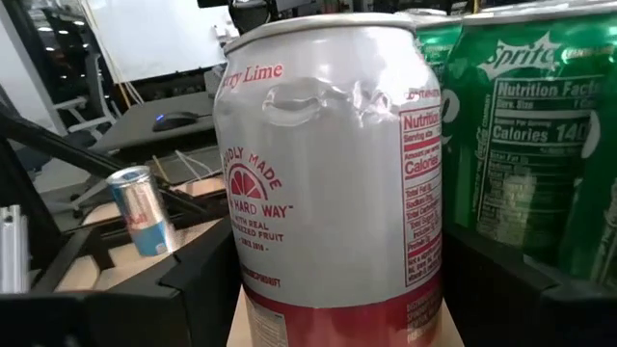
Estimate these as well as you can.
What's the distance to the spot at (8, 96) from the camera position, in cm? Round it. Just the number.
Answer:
237
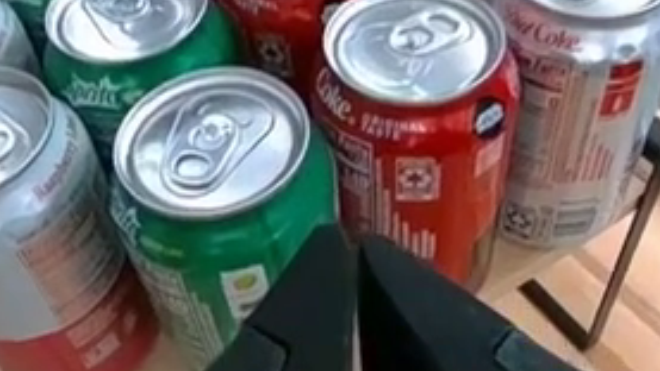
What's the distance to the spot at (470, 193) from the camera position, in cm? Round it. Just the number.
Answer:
24
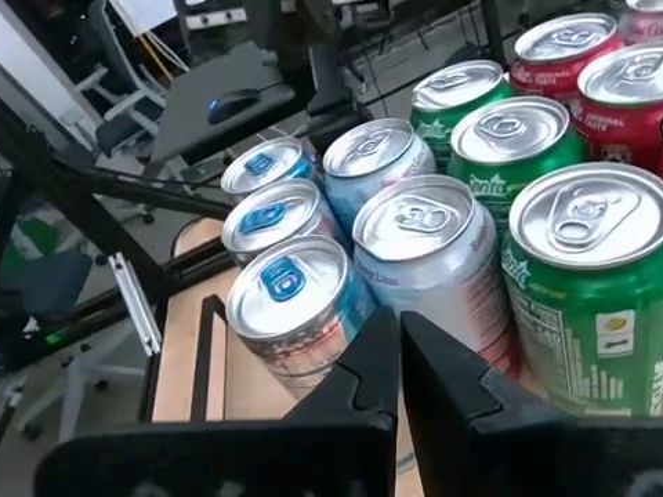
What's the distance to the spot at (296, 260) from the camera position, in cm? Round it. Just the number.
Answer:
18
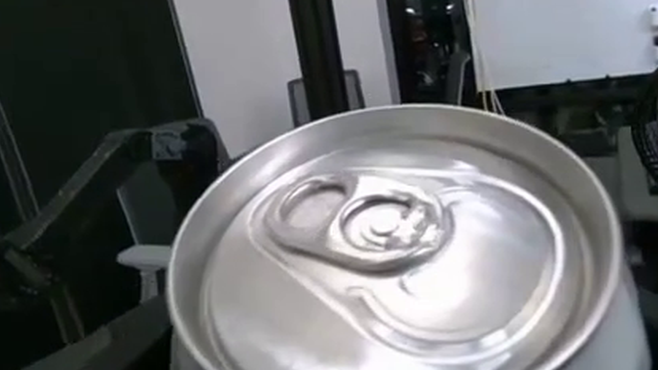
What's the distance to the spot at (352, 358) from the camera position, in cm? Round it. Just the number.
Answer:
6
